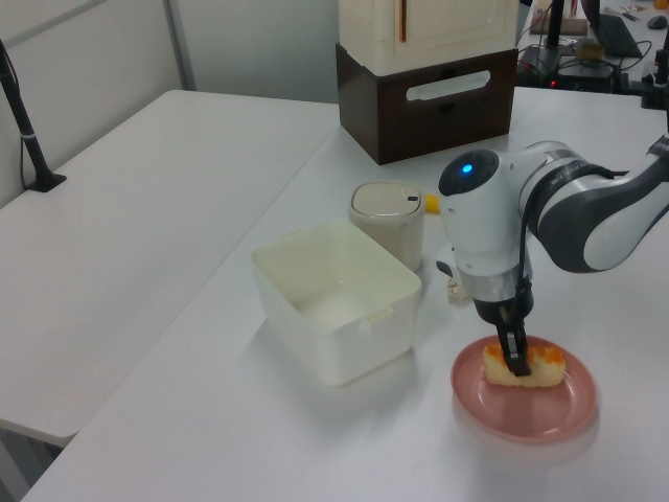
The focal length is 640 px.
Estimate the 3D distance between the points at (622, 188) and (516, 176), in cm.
11.0
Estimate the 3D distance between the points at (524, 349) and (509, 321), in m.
0.075
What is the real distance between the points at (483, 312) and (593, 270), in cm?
18.5
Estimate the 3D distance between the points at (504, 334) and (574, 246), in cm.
21.5
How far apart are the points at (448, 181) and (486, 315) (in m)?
0.207
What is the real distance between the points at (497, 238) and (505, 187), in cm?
6.0
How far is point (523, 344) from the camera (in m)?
0.857
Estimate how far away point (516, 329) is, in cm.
82.4
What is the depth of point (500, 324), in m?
0.818
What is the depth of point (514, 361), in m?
0.821
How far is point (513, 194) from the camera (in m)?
0.708
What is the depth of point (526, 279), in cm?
77.4
